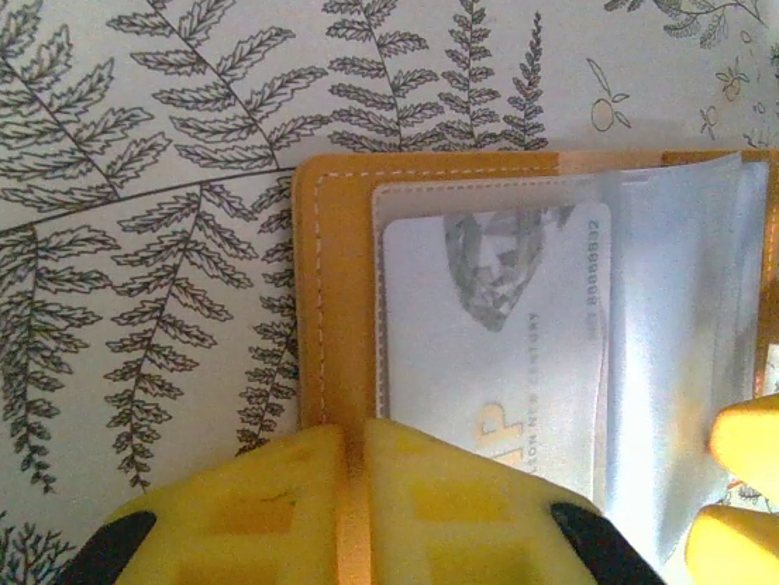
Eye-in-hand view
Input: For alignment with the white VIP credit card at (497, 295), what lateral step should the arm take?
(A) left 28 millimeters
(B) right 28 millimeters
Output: (B) right 28 millimeters
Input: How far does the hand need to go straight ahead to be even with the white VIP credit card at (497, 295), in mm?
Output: 23 millimeters
